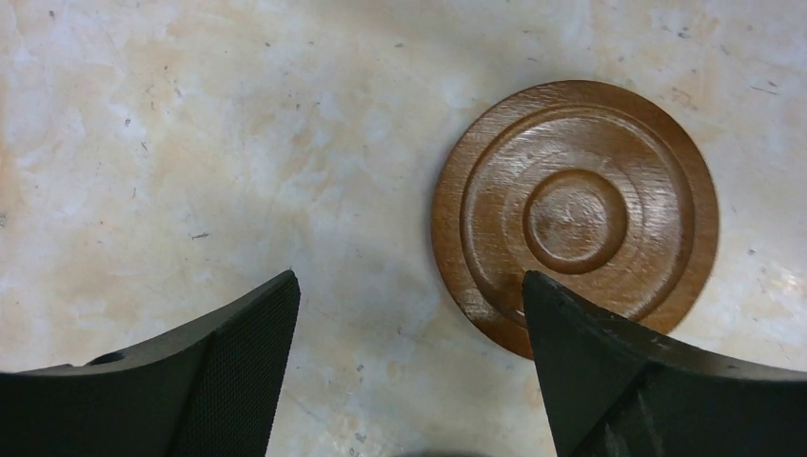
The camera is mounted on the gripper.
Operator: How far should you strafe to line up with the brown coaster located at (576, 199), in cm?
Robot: 6.5 cm to the right.
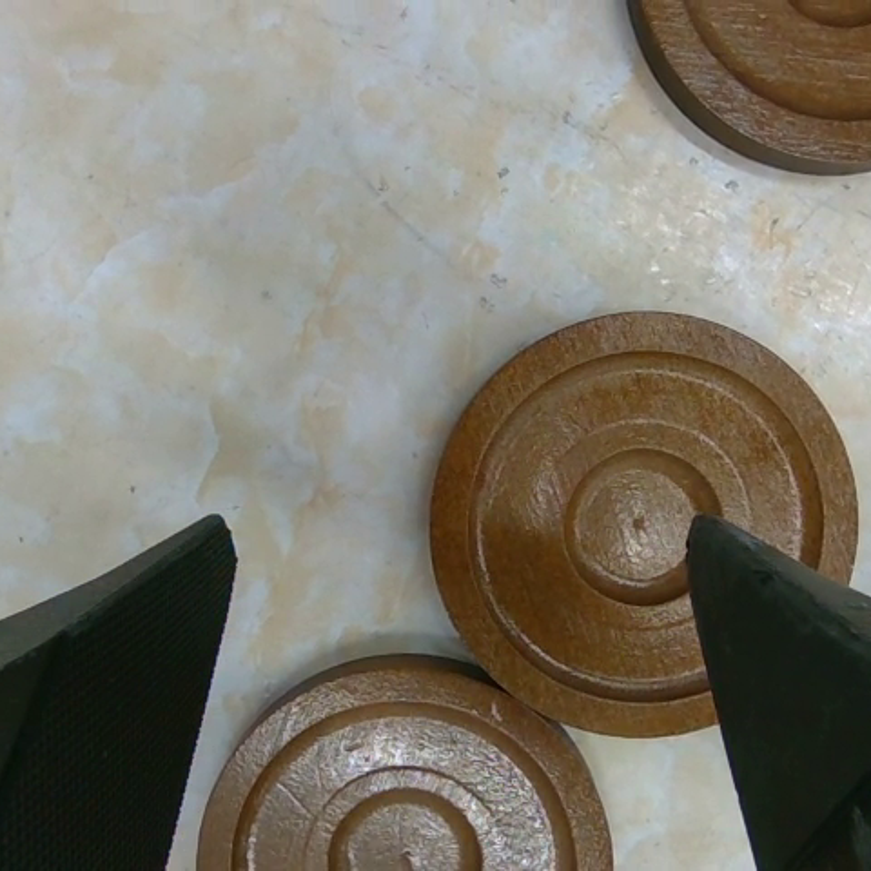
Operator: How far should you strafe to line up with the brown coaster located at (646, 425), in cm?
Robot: 4.8 cm to the right.
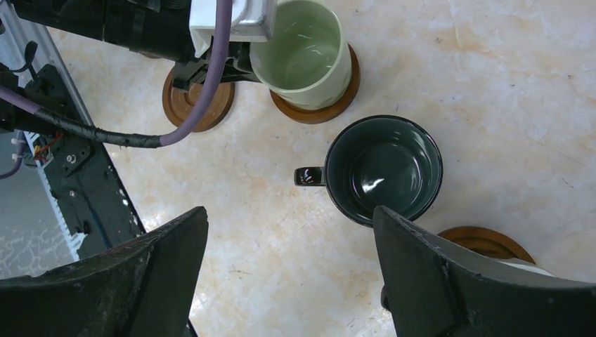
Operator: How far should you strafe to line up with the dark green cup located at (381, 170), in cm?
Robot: 9.1 cm to the right.
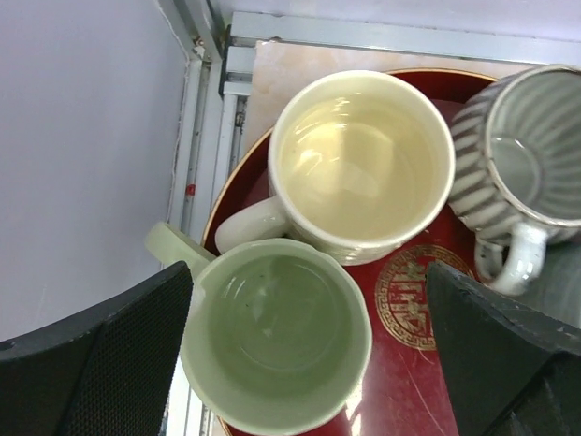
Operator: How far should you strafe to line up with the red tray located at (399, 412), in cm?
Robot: 5.9 cm to the right.
